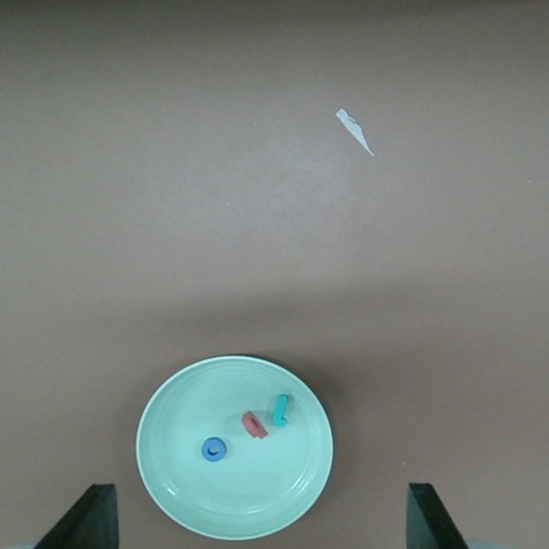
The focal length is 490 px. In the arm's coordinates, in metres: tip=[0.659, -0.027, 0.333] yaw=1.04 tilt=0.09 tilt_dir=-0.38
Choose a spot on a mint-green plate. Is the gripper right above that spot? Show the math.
Mint-green plate: pixel (244, 496)
Spot straight below the gripper: (280, 311)
Gap right in the image ≈ -0.041 m
Gap up in the image ≈ -0.198 m
Image right, in the arm's axes = (cos(yaw), sin(yaw)) = (cos(1.04), sin(1.04)) = (0.506, 0.862)
Image up, in the arm's axes = (-sin(yaw), cos(yaw)) = (-0.862, 0.506)
Move = gap right × image right + gap up × image up = -0.041 × (0.506, 0.862) + (-0.198) × (-0.862, 0.506) = (0.150, -0.136) m
Goal = tip + move = (0.659, -0.027) + (0.150, -0.136) = (0.809, -0.163) m
Distance to move = √(0.150² + (-0.136)²) = 0.202 m
Lined up (within 0.02 m)? 0.202 ≥ 0.02, so no
